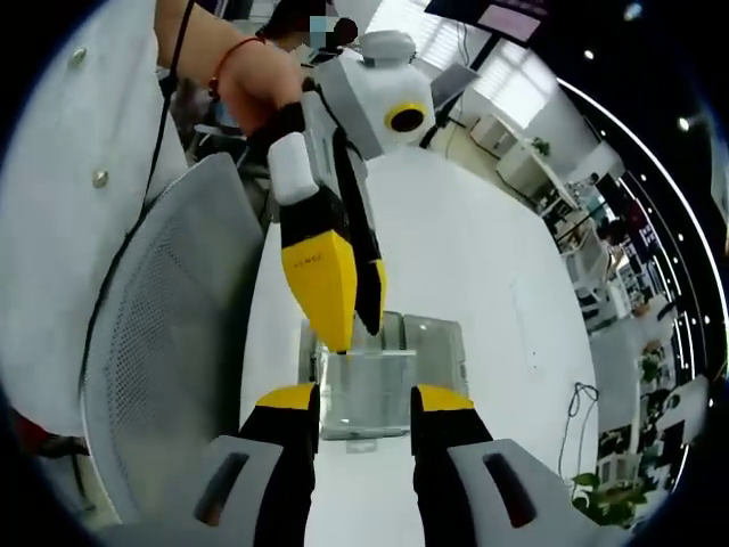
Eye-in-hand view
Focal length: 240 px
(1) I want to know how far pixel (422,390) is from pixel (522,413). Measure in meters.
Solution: 0.47
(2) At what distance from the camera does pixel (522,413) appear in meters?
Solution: 0.37
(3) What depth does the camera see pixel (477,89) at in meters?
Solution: 3.21
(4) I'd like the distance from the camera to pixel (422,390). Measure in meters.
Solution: 0.10
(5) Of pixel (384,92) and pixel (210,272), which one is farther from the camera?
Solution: pixel (210,272)
